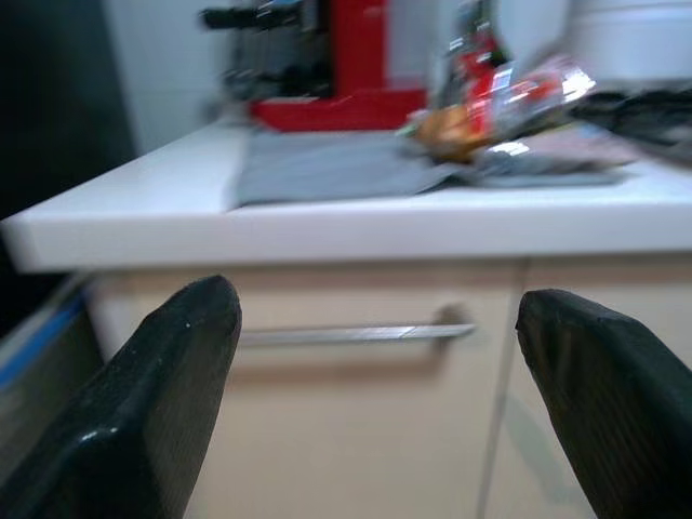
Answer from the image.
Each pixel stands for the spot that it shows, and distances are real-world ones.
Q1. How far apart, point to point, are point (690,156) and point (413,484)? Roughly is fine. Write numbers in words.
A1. Three hundred seventy-seven millimetres

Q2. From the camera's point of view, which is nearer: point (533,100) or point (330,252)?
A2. Point (330,252)

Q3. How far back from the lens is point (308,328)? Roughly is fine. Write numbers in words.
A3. Three hundred thirty millimetres

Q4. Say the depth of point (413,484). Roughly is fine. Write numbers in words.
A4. Four hundred nineteen millimetres

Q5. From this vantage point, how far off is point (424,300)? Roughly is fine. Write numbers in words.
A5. Three hundred twenty-six millimetres

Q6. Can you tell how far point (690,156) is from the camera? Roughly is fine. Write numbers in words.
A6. Three hundred fifty-six millimetres

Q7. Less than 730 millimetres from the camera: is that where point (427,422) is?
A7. Yes

